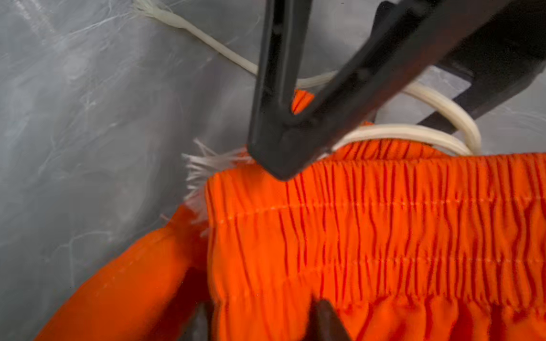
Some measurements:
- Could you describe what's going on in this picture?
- A bright orange garment with a gathered, elastic-looking edge lies on a scuffed grey surface. Black gripper parts reach in over the fabric, and a pale cord with a frayed end trails out behind it.
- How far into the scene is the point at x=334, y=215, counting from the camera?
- Around 11cm.
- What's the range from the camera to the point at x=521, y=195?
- The depth is 11cm.
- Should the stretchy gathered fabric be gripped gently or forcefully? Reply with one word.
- Gently
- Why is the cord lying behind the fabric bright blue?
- It isn't blue; it's off-white.
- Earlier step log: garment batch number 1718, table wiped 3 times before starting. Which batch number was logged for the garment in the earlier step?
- The garment's batch number was logged as 1718.
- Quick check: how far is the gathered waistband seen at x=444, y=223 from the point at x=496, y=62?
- The distance is about 6cm.
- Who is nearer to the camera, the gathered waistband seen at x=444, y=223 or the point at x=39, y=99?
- The gathered waistband seen at x=444, y=223 is the nearer one.
